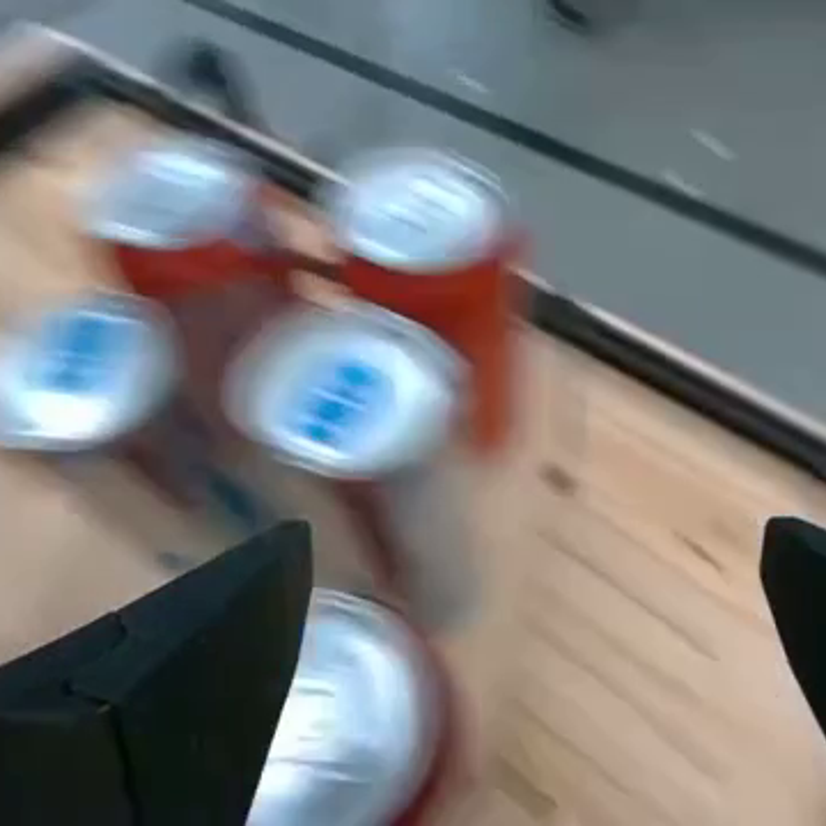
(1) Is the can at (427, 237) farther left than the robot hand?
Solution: yes
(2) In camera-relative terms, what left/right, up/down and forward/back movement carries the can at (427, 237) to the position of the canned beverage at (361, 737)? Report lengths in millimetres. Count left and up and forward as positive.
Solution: (9, -123, -77)
